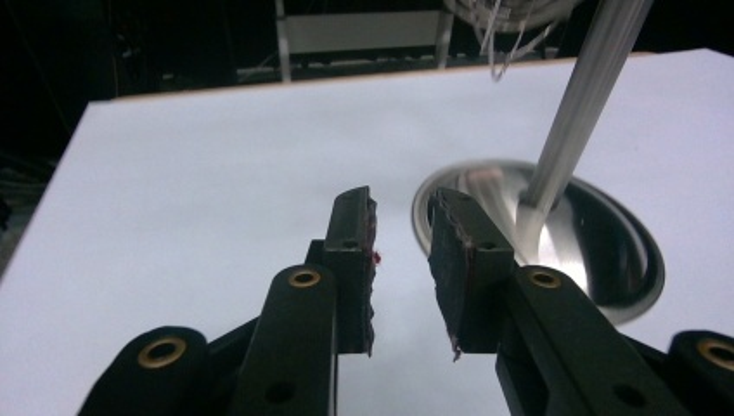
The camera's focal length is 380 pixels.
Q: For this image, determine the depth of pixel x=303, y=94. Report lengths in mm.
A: 367
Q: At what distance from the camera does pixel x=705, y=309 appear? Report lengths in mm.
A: 188
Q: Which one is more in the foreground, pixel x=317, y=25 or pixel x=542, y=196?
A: pixel x=542, y=196
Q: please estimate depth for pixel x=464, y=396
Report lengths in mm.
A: 150
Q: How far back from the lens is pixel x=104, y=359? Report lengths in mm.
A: 154
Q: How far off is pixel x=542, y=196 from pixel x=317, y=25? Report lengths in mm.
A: 1473
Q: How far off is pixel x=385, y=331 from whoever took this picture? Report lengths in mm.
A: 171
